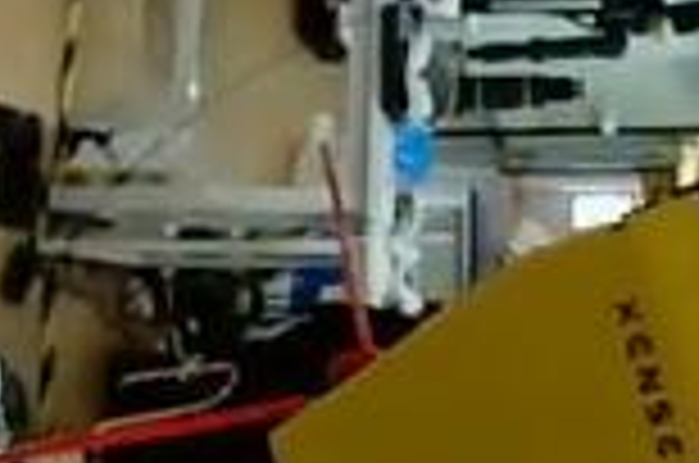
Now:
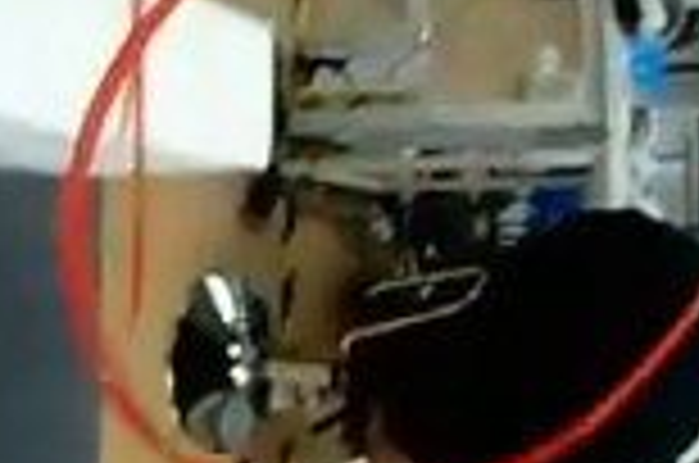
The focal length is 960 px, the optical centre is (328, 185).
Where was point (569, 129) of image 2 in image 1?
[332, 215]
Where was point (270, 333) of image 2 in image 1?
[27, 414]
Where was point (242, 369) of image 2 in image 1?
out of view
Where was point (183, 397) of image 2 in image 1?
out of view
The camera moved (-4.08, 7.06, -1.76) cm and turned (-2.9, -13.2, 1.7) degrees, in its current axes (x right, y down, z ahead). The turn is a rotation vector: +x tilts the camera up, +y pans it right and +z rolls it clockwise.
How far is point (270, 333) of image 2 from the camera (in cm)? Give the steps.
Same point in image 1: (27, 414)
Lens distortion: too large to triangulate
Estimated depth ≈ 204.8 cm
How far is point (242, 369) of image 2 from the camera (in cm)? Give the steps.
Same point in image 1: out of view, so can't triangulate
Estimated depth ≈ 188.0 cm
